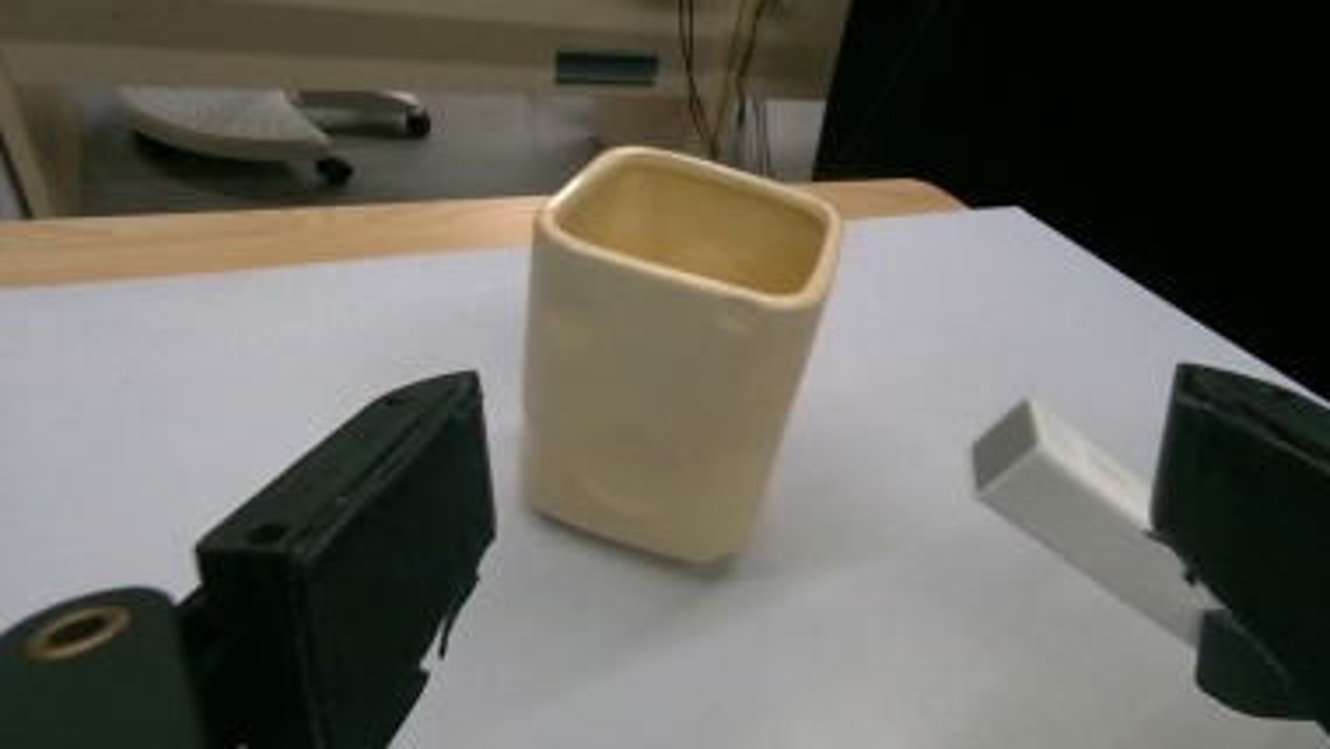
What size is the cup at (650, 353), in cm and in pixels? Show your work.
Real span ≈ 12.9 cm
Opposite edges: (594, 533), (711, 163)
Span in pixels = √((711 - 594)² + (533 - 163)²) = 388 px
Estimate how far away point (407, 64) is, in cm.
130.7
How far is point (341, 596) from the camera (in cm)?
6.3
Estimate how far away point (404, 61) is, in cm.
130.0
